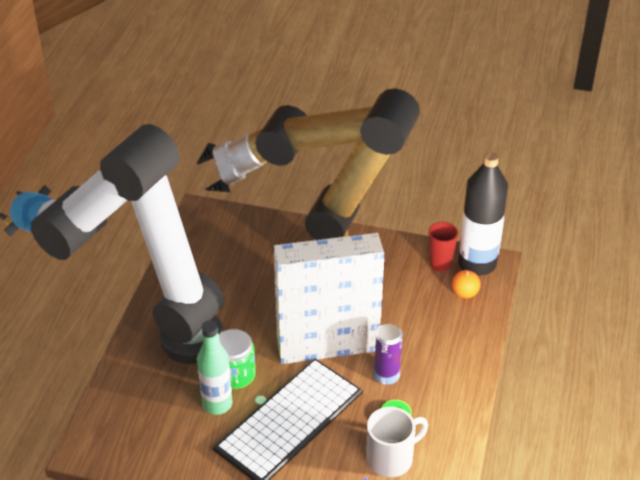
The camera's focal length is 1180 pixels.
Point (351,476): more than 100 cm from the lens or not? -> Yes
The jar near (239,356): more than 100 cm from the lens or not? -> Yes
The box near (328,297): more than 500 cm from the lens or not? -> No
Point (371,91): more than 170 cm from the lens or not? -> Yes
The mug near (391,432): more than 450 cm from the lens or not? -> No
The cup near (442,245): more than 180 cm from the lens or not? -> Yes
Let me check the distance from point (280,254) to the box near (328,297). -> Approximately 14 cm
